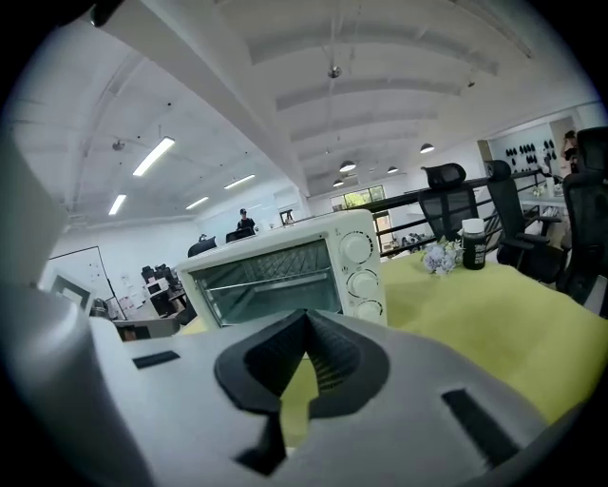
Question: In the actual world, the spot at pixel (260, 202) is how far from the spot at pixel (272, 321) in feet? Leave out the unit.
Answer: 18.6

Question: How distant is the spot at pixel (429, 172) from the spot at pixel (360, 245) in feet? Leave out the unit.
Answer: 3.0

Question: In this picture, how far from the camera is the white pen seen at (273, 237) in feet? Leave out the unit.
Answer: Not in this picture

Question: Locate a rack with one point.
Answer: (261, 286)

